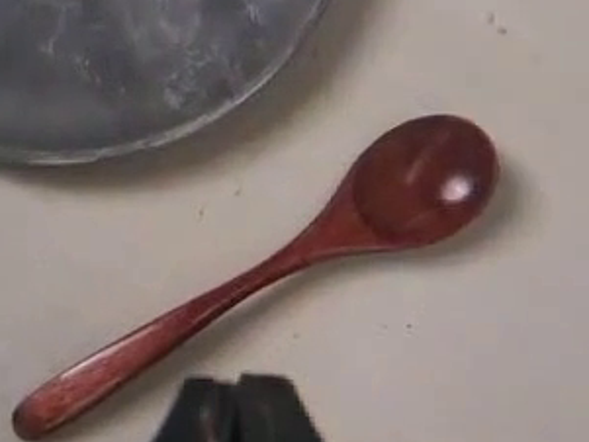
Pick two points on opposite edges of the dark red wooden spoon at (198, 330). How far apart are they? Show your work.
Physical size ≈ 17.4 cm
Edges: (35, 440), (487, 138)
Apparent size = √((487 − 35)² + (440 − 138)²) = 544 px
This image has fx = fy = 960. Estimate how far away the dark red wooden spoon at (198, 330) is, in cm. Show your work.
Distance from the camera = focal length × physical size ÷ apparent size = 960 × 17.4 ÷ 544 = 30.7 cm
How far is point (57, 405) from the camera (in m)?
0.304
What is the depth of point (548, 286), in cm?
32.8
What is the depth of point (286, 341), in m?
0.318
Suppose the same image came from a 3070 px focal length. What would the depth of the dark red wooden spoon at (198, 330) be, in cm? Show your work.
Distance from the camera = focal length × physical size ÷ apparent size = 3070 × 17.4 ÷ 544 = 98.2 cm
